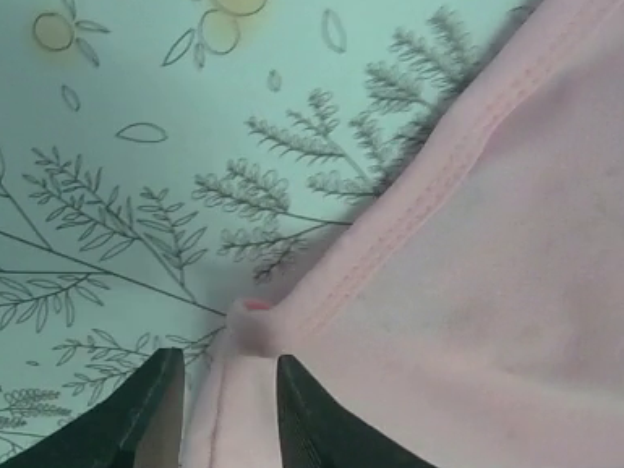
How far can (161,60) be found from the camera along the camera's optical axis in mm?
146

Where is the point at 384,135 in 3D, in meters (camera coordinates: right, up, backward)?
(0.018, 0.025, -0.166)

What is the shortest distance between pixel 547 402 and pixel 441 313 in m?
0.058

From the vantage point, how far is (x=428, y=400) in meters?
0.196

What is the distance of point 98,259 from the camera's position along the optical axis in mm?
158

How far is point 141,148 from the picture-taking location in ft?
0.496

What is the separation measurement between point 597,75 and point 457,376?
0.295 ft

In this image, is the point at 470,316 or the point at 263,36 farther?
the point at 470,316

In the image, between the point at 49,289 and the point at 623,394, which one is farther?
the point at 623,394

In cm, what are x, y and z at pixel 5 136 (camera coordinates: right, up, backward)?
(-7.1, 2.3, -14.2)

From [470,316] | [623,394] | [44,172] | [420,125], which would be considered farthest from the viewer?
[623,394]

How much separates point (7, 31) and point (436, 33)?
9.9 cm

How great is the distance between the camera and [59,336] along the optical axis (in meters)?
0.162

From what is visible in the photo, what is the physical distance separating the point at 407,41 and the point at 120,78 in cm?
6.8

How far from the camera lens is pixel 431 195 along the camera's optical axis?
17.3 cm

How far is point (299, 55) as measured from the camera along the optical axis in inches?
6.05

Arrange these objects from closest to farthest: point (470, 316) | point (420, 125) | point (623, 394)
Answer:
point (420, 125) → point (470, 316) → point (623, 394)

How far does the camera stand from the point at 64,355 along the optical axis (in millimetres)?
164

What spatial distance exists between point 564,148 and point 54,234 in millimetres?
134

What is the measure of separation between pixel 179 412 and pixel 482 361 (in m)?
0.100

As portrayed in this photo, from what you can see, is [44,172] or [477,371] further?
[477,371]

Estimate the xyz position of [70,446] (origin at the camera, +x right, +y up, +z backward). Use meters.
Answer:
(-0.033, -0.029, -0.083)

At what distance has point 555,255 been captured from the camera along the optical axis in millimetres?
188
